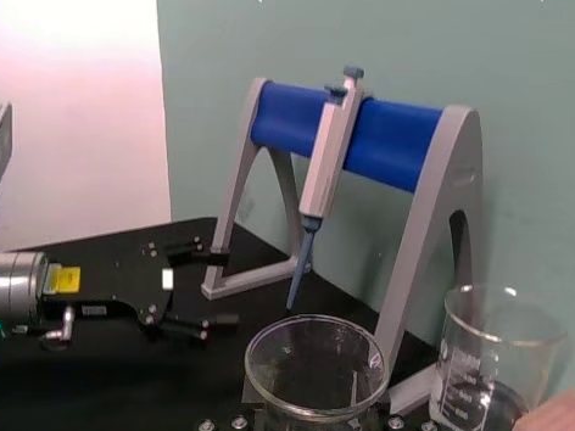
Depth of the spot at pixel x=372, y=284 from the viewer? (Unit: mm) 605 millimetres.
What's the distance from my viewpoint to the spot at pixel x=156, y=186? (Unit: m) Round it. Depth: 1.13 metres.
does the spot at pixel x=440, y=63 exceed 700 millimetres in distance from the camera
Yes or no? no
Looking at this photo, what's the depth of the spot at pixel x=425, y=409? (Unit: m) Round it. Roughly 0.43 metres from the viewpoint.
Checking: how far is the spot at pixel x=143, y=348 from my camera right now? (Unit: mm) Its depth is about 504 millimetres.
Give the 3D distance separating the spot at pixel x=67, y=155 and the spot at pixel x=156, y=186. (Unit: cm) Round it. Roughly 20 centimetres.
